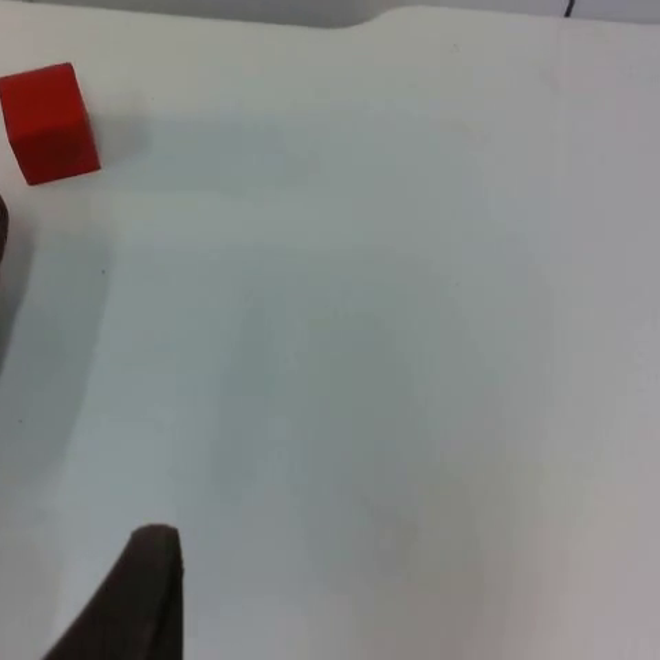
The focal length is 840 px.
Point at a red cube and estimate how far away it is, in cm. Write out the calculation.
Position in the image: (48, 123)
Opposite edges: (7, 134), (87, 114)
Span in pixels = sqrt((87 - 7)^2 + (134 - 114)^2) = 82 px
Actual span ≈ 5.0 cm
Distance = focal length * actual span / span in pixels = 840 * 5.0 / 82 = 51.2 cm
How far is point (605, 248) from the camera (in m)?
0.504
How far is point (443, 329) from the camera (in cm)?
48.7
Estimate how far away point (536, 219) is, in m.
0.516
